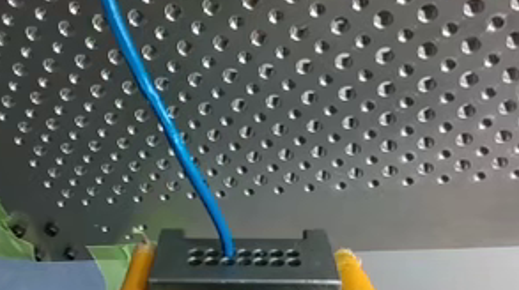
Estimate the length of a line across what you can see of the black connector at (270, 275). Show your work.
Real size ≈ 4.1 cm
Edges: (149, 274), (339, 276)
Apparent size = √((339 − 149)² + (276 − 274)²) = 190 px
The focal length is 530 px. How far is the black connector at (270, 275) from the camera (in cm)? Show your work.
Depth = focal length × real size ÷ apparent size = 530 × 4.1 ÷ 190 = 11.4 cm
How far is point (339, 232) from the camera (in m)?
0.370
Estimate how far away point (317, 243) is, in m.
0.126
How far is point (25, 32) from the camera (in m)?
0.287
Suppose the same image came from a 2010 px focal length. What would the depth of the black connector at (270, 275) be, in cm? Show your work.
Depth = focal length × real size ÷ apparent size = 2010 × 4.1 ÷ 190 = 43.4 cm
